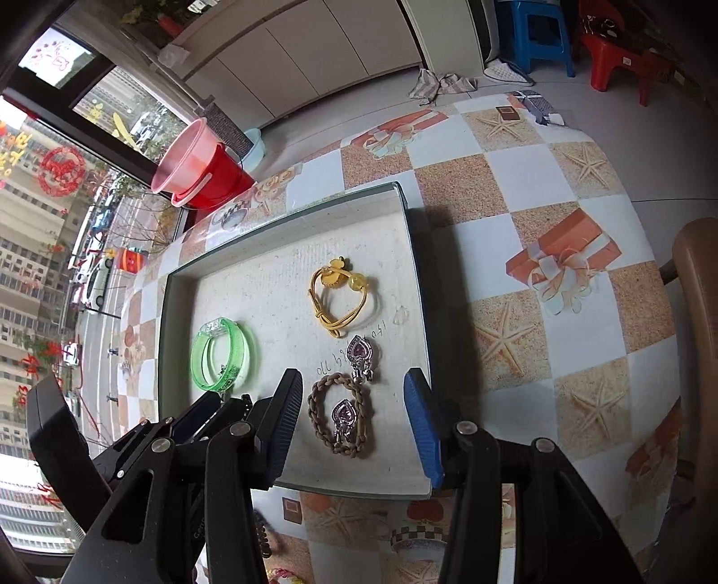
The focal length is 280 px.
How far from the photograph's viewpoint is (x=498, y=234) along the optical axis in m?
0.181

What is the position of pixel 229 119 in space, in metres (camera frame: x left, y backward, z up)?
(0.635, -1.085, 0.969)

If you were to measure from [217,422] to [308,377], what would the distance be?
0.079m

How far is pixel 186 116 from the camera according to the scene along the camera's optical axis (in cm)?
106.7

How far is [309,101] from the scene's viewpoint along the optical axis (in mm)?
1195

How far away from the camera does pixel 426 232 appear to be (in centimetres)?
20.5

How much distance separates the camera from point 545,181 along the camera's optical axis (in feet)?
0.557

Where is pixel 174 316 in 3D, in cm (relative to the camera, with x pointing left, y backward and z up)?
(22.0, -29.3, -1.2)

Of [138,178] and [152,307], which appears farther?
[138,178]

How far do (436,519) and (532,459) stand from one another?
13.7 cm

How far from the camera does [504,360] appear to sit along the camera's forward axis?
0.161 m

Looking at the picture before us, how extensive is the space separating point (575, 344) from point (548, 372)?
28mm

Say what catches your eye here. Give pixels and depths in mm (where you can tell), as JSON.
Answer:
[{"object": "heart earring", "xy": [344, 416], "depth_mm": 187}, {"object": "yellow hair tie", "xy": [334, 292]}, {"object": "braided brown hair tie", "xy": [317, 404]}]

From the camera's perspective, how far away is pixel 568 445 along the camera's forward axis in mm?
124

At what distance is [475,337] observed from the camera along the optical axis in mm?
172

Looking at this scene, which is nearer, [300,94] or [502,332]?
[502,332]

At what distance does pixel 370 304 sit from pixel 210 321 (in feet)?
0.617

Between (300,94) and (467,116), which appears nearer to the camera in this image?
(467,116)
